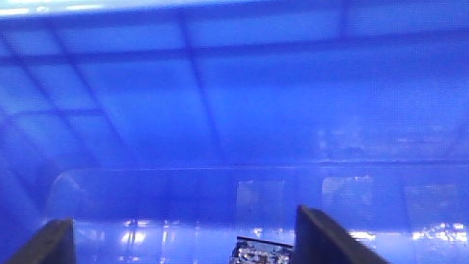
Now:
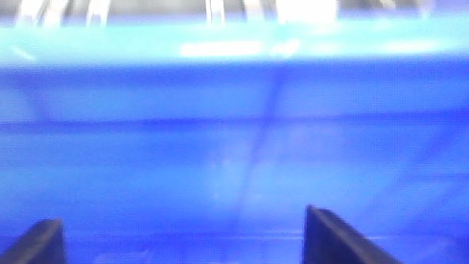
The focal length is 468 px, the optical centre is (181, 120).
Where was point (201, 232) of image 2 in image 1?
[429, 156]
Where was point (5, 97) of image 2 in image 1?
[329, 13]
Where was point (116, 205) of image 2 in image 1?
[365, 123]
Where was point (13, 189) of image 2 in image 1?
[289, 106]
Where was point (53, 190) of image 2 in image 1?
[319, 106]
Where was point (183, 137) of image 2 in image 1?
[456, 44]
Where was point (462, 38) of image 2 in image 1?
out of view
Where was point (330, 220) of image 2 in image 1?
on the gripper
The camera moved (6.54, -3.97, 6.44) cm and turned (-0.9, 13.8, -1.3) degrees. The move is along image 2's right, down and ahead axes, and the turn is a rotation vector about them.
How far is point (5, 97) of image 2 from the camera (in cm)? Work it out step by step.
Match in image 1: (329, 13)
Lens distortion: small
Corrected for the turn = (329, 13) rotated by (0.9, -13.8, 1.3) degrees = (214, 12)
Parallax in x = 214 - 5 = 209 px
Pixels from centre = 214 - 181 = 33 px
Depth = (focal length · move right - pixels from centre · move ahead) / parallax = (468 · 6.54 - 33 · 6.44) / 209 = (3060.72 - 212.52) / 209 = 2848.2 / 209 = 13.6 cm
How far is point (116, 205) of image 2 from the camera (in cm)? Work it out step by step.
Match in image 1: (365, 123)
Lens distortion: small
Corrected for the turn = (365, 123) rotated by (0.9, -13.8, 1.3) degrees = (244, 118)
Parallax in x = 244 - 116 = 128 px
Pixels from centre = 244 - 181 = 63 px
Depth = (focal length · move right - pixels from centre · move ahead) / parallax = (468 · 6.54 - 63 · 6.44) / 128 = (3060.72 - 405.72) / 128 = 2655 / 128 = 20.7 cm
